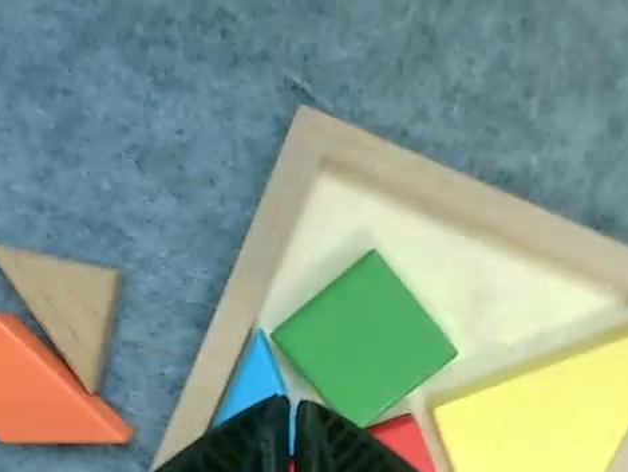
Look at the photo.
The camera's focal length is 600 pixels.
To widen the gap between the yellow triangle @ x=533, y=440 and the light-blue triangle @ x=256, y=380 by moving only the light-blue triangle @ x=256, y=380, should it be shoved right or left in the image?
left
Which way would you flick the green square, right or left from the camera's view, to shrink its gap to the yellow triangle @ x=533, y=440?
right
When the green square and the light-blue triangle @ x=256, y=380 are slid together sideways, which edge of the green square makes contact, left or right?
left
